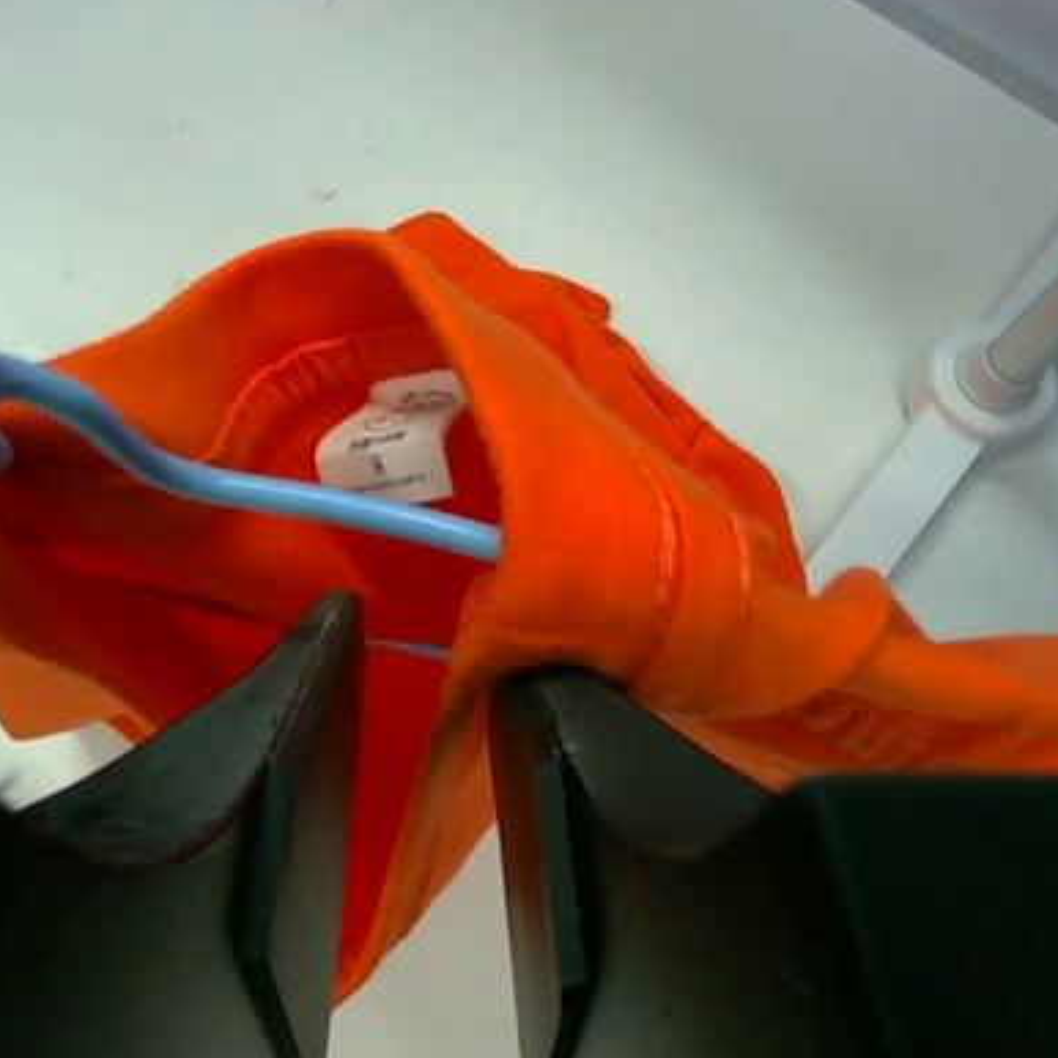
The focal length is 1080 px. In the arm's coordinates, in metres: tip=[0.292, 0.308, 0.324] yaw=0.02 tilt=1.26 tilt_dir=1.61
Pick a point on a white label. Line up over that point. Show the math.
White label: at (385, 453)
Going straight down, the gripper lands at: (476, 820)
Error right in the picture ≈ -0.005 m
Error up in the picture ≈ 0.023 m
Picture right, in the arm's axes = (cos(yaw), sin(yaw)) = (cos(0.02), sin(0.02)) = (1.000, 0.020)
Picture up, in the arm's axes = (-sin(yaw), cos(yaw)) = (-0.020, 1.000)
Move = error right * picture right + error up * picture up = -0.005 * (1.000, 0.020) + 0.023 * (-0.020, 1.000) = (-0.005, 0.023) m
New position = tip + move = (0.292, 0.308) + (-0.005, 0.023) = (0.287, 0.331) m
Length of the move = sqrt((-0.005)^2 + 0.023^2) = 0.024 m
Lined up already (within 0.02 m)? 0.024 >= 0.02, so no
